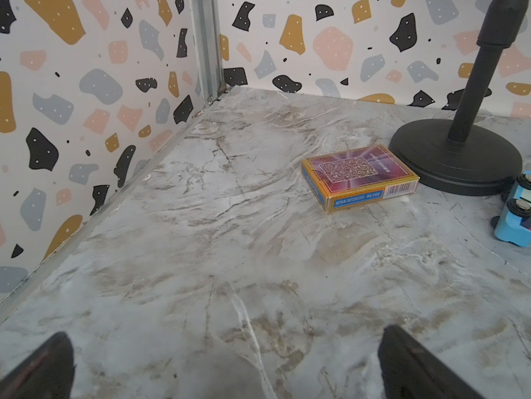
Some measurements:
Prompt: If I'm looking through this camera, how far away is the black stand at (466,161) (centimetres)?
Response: The depth is 29.4 cm.

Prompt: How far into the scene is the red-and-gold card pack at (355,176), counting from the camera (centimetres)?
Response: The depth is 29.2 cm.

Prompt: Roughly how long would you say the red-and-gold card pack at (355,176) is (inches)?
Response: Estimated 3.7 in.

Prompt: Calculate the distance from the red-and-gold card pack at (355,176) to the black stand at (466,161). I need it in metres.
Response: I get 0.107 m.

